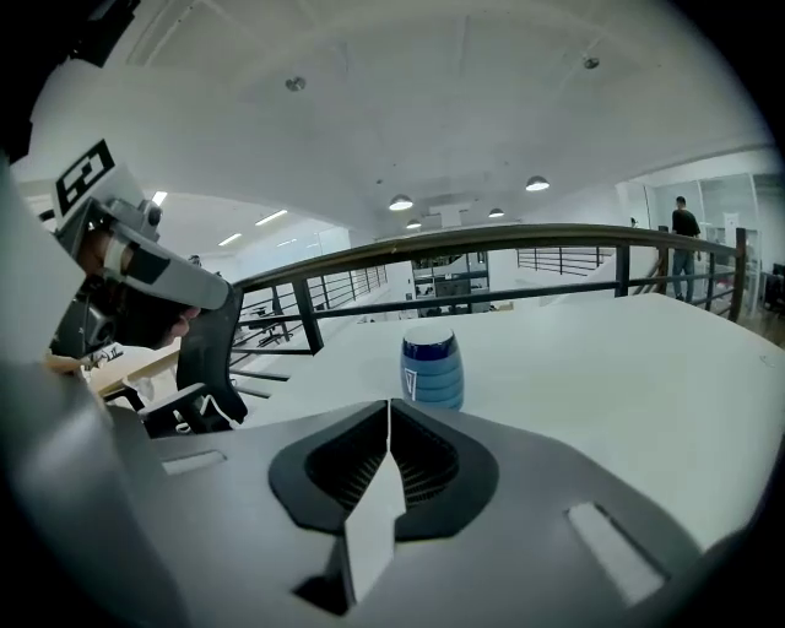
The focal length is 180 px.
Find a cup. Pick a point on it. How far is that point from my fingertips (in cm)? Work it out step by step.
Where the fingertips would meet: at (381, 397), depth ~ 10.7 cm
Cup: at (433, 362), depth ~ 18.0 cm
Forward = object depth - fingertip depth = 18.0 - 10.7 = 7.3 cm
Right of the fingertips ~ 4.8 cm
Down from the fingertips ~ -0.1 cm
Straight-line distance = sqrt(forward**2 + right**2 + down**2) = sqrt(7.3**2 + 4.8**2 + (-0.1)**2) = 8.7 cm
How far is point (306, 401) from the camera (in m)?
0.257
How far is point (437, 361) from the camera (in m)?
0.180
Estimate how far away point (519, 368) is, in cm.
25.2
